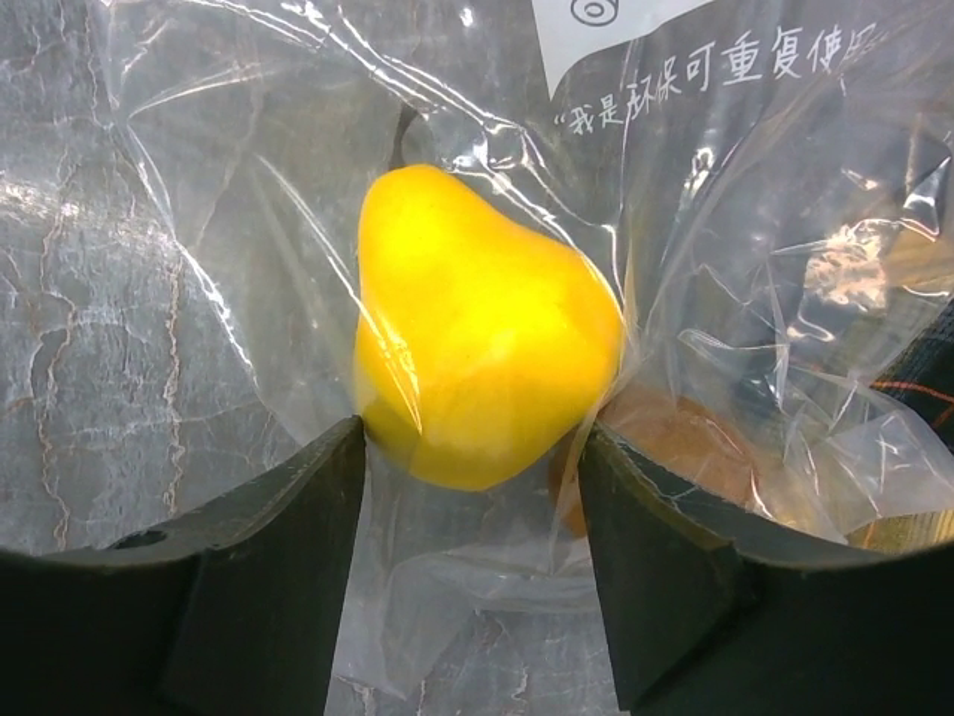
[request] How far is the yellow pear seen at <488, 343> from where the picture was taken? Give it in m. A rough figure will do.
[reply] 0.13 m.
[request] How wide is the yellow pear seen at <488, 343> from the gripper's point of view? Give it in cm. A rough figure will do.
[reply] 6 cm.
